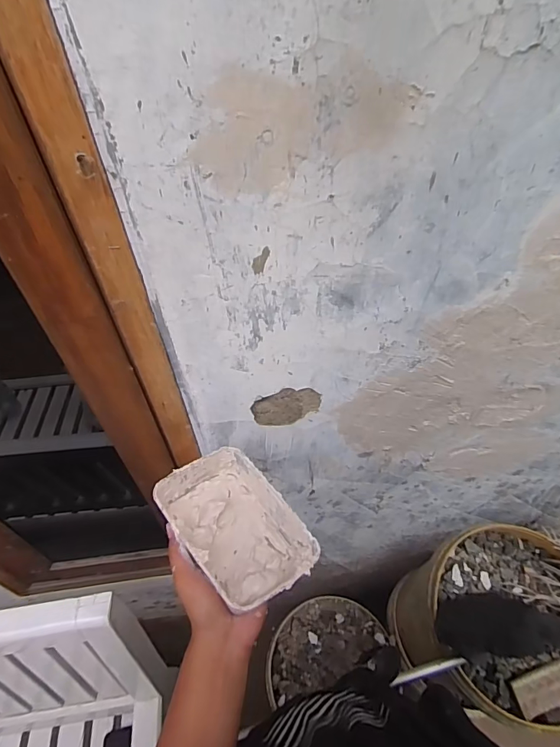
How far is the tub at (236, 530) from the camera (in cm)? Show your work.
Edges: (187, 464), (288, 590)
Physical size: about 17.7 cm
Size in the image = sqrt((288 - 187)^2 + (590 - 464)^2) = 161 px
Focal length: about 420 px
Depth = focal length * physical size / size in the image = 420 * 17.7 / 161 = 46.2 cm
